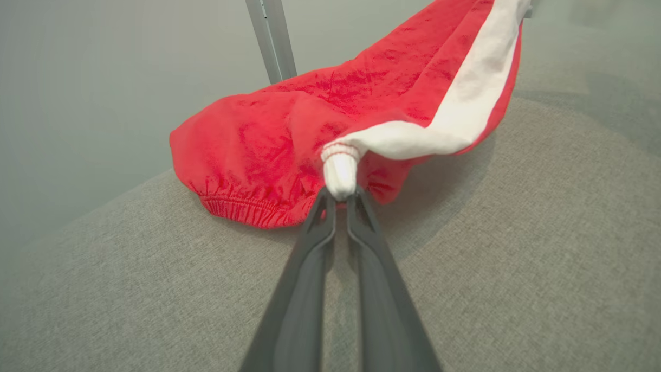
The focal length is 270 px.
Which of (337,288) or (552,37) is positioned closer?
(337,288)

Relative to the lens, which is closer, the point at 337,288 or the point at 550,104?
the point at 337,288

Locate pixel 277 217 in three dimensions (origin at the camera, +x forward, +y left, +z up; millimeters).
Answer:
(178, 35, -21)

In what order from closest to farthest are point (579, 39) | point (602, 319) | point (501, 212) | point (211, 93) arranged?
point (602, 319), point (501, 212), point (579, 39), point (211, 93)

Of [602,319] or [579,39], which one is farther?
[579,39]

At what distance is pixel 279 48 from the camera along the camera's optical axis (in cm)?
59.5

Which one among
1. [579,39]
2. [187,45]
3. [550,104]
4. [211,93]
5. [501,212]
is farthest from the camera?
[211,93]

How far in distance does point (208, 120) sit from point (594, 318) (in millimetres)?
289

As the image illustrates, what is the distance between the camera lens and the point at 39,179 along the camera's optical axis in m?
0.43

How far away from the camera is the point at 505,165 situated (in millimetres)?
208

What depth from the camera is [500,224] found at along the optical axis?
0.567 ft

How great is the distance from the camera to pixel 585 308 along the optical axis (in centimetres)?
13.4

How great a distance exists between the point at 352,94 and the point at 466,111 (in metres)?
0.12

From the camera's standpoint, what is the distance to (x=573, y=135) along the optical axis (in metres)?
0.22

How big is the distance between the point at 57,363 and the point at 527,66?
0.52 meters

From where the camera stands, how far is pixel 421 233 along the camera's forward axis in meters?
0.17

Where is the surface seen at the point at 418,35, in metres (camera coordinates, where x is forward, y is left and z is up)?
(0.230, -0.078, 0.134)

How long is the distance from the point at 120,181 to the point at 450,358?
61.5 cm

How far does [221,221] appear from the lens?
20.6 centimetres

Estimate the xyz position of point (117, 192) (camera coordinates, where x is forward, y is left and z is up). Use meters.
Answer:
(0.516, 0.422, -0.014)

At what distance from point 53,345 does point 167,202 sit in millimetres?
120

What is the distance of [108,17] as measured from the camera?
1.268 ft

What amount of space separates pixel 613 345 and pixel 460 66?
179mm
